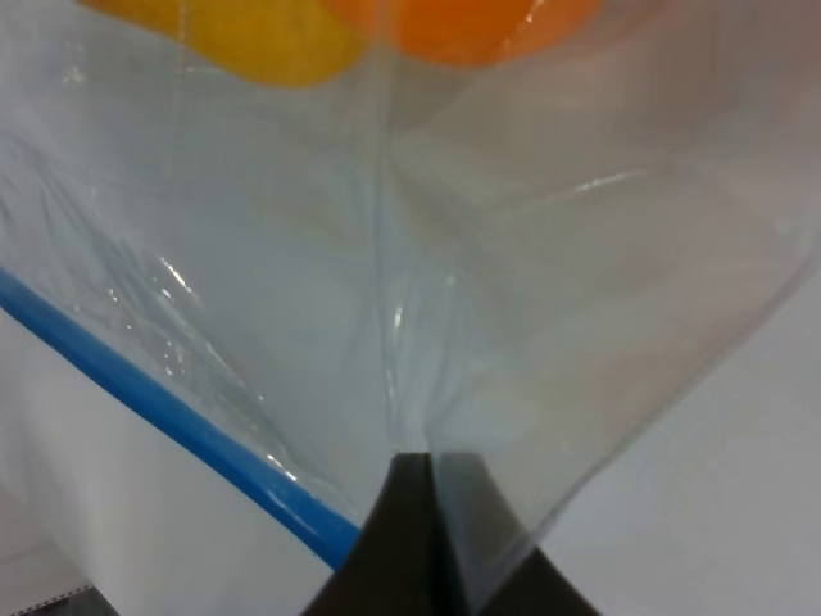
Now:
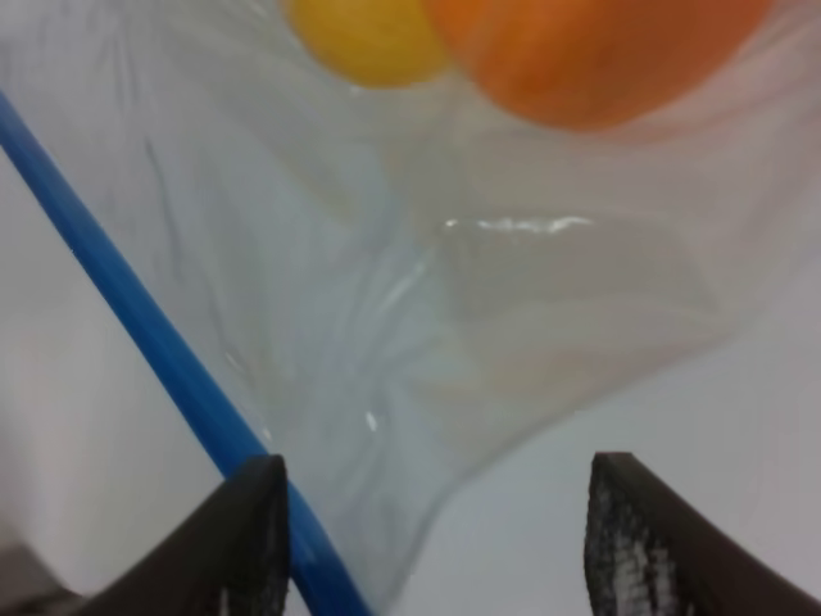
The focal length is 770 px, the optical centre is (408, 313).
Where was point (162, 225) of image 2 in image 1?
[141, 248]
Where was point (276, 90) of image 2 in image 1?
[218, 85]
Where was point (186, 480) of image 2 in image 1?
[205, 512]
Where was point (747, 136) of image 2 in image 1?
[709, 40]
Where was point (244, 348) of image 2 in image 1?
[230, 369]
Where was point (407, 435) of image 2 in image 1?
[394, 449]
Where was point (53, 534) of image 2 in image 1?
[102, 575]
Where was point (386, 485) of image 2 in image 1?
hidden
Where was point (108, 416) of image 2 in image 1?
[129, 452]
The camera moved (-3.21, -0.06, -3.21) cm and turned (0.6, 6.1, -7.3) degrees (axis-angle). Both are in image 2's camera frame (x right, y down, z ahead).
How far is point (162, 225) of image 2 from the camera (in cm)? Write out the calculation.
In image 1: (141, 248)
Lens distortion: small
Corrected for the turn = (141, 248) rotated by (-0.6, -6.1, 7.3) degrees = (56, 213)
Disparity in x = 56 - 162 = -106 px
Pixels from centre = 56 - 408 = -352 px
Depth = (focal length * move right - pixels from centre * move ahead) / disparity = (770 * (-3.21) - (-352) * (-3.21)) / (-106) = (-2471.7 - 1129.92) / (-106) = -3601.62 / (-106) = 34.0 cm
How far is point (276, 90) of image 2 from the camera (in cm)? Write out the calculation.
In image 1: (218, 85)
Lens distortion: small
Corrected for the turn = (218, 85) rotated by (-0.6, -6.1, 7.3) degrees = (161, 59)
Disparity in x = 161 - 276 = -115 px
Pixels from centre = 161 - 408 = -247 px
Depth = (focal length * move right - pixels from centre * move ahead) / disparity = (770 * (-3.21) - (-247) * (-3.21)) / (-115) = (-2471.7 - 792.87) / (-115) = -3264.57 / (-115) = 28.4 cm
